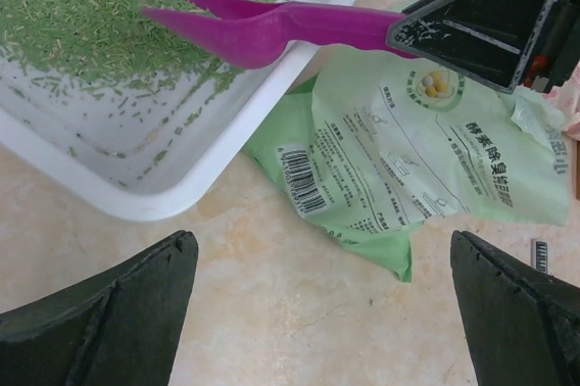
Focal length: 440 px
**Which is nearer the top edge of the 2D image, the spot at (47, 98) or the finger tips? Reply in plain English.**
The spot at (47, 98) is closer to the top edge than the finger tips.

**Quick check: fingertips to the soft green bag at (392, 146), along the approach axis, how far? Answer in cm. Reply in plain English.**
Only counting the approach direction, the soft green bag is forward of the fingertip plane by 17.1 centimetres.

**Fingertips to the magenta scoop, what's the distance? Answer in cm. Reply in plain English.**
The gap from the gripper tips to the magenta scoop is around 19.4 centimetres.

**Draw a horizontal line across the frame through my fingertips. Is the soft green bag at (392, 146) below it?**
No.

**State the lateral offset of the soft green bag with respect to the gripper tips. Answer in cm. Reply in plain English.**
In the left-right direction, the soft green bag is displaced from the claw by 5.6 centimetres to the right.

